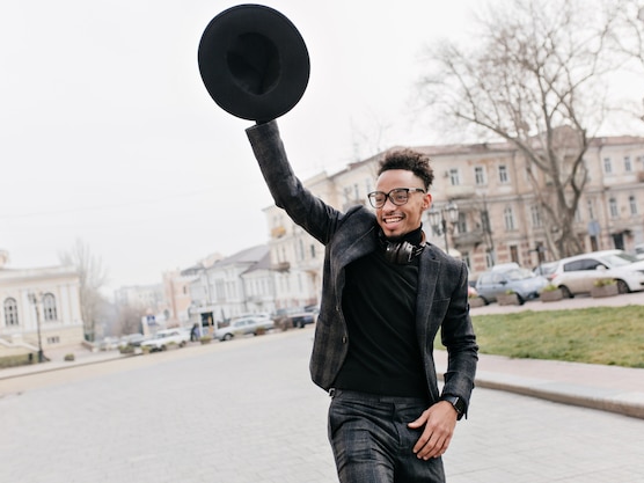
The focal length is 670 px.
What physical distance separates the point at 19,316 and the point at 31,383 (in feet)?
138

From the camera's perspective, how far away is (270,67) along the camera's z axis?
8.27ft

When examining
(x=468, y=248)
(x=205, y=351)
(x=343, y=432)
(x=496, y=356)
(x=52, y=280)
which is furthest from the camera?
(x=52, y=280)

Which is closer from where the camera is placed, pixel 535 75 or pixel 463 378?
pixel 463 378

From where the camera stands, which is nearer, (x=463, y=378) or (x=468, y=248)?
(x=463, y=378)

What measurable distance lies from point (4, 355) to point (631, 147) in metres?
55.5

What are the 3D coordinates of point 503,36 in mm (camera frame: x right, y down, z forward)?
(9235, -10444, 34019)

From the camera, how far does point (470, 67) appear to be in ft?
120

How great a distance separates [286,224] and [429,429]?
220ft

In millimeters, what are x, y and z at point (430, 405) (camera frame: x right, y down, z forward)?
(421, 639, 2592)

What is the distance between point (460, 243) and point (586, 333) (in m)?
38.5

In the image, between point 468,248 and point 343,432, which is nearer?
point 343,432

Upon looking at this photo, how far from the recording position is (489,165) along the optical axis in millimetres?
54997

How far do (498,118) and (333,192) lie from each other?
24.6m

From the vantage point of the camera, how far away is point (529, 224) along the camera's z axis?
5471cm

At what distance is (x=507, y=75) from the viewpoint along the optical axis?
34.9m

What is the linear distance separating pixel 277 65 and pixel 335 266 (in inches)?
31.4

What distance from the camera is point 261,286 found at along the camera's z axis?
7632 cm

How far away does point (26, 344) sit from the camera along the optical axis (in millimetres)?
53482

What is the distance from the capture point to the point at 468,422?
26.0 ft

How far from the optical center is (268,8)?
7.98 feet

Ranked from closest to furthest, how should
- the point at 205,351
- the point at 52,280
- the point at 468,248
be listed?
the point at 205,351, the point at 468,248, the point at 52,280

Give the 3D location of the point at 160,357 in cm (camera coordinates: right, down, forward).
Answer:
(-836, 599, 3440)
